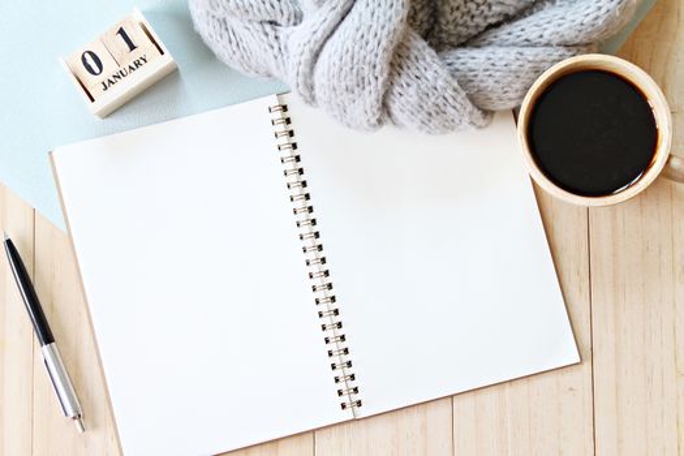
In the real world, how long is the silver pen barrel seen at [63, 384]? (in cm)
6.0 centimetres or so.
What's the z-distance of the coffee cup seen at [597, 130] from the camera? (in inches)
28.5 inches or so.
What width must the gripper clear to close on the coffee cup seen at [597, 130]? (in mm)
I'd estimate 88 millimetres.
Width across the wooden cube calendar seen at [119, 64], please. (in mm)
Something like 58 millimetres.
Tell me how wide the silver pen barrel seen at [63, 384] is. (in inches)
Something like 0.4 inches.
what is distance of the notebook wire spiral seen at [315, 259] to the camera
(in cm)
It's roughly 77.9 centimetres from the lens.
